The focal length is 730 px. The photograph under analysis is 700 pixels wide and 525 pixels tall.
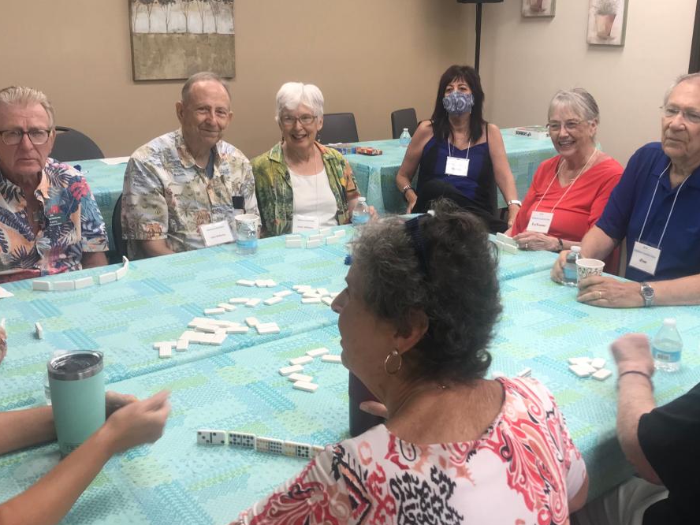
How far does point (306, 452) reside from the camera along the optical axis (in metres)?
1.40

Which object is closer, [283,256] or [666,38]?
[283,256]

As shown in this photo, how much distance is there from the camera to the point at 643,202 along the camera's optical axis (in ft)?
8.83

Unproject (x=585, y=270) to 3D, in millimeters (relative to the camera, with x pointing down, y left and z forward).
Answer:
(27, -754, 2283)

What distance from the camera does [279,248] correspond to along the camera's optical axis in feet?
9.21

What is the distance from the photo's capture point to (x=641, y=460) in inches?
56.1

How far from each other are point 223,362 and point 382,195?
115 inches

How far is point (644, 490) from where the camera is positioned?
1691 mm

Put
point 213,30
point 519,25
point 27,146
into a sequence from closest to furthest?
1. point 27,146
2. point 213,30
3. point 519,25

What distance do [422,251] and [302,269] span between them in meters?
1.50

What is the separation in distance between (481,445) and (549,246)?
6.43ft

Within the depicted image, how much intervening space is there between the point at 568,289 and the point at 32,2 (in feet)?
15.3

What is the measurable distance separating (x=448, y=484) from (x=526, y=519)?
127mm

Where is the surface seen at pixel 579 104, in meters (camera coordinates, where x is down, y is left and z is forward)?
(-0.72, -1.04, 3.22)

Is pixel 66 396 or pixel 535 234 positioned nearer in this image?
pixel 66 396

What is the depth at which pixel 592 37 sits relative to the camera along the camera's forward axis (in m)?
6.66

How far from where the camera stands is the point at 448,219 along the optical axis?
3.59ft

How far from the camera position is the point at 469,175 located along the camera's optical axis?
4.25 meters

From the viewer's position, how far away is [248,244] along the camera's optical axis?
274 cm

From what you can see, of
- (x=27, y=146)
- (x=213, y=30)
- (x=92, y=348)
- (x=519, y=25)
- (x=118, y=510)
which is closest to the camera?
(x=118, y=510)

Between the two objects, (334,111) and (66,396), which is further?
(334,111)

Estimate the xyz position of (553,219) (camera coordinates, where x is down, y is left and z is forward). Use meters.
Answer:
(-0.20, -0.93, 3.26)

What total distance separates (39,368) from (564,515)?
1277mm
